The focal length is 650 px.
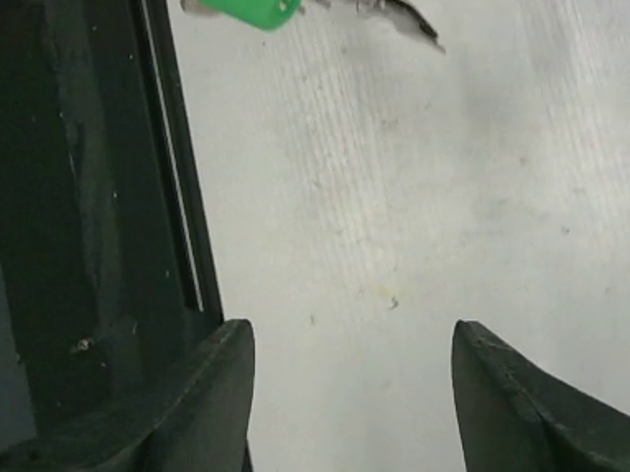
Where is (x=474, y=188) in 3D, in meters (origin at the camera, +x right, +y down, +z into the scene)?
(0.089, -0.026, 0.354)

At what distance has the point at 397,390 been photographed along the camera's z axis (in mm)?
366

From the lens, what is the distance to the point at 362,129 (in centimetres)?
37.7

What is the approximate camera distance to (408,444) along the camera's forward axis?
1.189ft

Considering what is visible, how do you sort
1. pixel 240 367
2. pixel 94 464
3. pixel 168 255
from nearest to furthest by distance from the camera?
pixel 94 464, pixel 240 367, pixel 168 255

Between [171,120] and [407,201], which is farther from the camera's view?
[171,120]

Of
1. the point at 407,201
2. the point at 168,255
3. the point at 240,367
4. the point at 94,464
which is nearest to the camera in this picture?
the point at 94,464

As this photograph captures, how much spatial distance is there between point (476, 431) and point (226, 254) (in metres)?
0.30

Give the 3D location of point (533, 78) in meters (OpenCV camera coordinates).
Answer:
(0.119, -0.085, 0.344)

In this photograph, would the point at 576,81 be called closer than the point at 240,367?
No

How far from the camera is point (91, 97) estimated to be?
0.44m

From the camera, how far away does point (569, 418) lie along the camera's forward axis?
0.275 feet

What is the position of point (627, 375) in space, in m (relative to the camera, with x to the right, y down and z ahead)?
(0.163, 0.073, 0.323)

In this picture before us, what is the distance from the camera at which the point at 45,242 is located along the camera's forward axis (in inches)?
17.66

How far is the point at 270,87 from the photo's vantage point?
39.7 centimetres

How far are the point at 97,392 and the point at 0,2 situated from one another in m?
0.28

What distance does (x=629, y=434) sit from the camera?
77 mm

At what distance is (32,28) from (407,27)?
260 mm

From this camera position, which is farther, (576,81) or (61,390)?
(61,390)

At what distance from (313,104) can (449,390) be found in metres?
0.18

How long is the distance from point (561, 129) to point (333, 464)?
23.0cm

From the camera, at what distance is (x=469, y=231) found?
35.4 cm

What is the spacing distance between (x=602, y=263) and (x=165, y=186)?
0.876 feet
